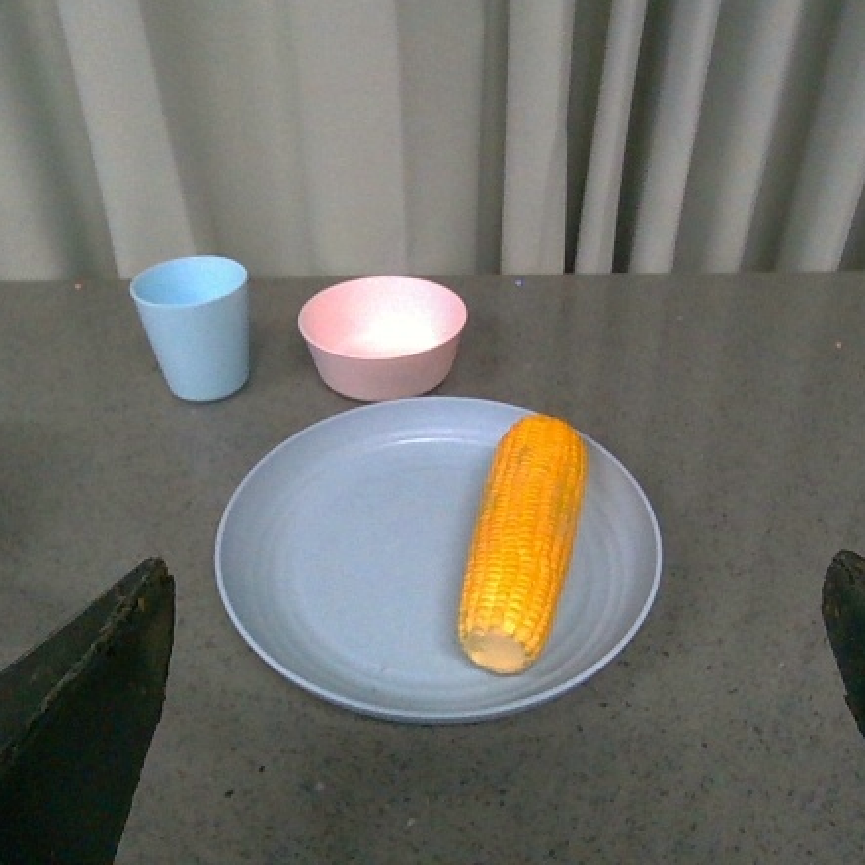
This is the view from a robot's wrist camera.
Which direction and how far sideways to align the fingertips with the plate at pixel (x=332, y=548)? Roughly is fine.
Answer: Looks like 0.06 m to the left.
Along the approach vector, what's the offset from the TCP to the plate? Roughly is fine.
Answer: 0.25 m from the fingertips.
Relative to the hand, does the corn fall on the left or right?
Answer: From what I can see, right.
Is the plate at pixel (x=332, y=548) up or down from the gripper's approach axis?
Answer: The gripper should go down.
